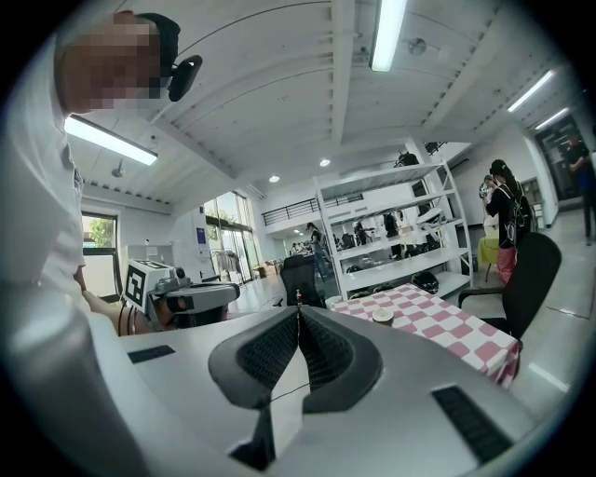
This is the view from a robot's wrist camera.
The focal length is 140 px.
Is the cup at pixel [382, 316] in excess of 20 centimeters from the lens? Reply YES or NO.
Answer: YES
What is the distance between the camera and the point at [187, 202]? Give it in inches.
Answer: 102.2 inches
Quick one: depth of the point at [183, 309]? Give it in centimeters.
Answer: 15.3 centimeters
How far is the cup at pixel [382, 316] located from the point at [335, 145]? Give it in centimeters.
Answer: 249.7 centimeters
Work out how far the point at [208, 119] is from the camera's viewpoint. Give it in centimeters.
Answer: 119.2 centimeters
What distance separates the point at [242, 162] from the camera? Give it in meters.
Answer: 2.199 meters
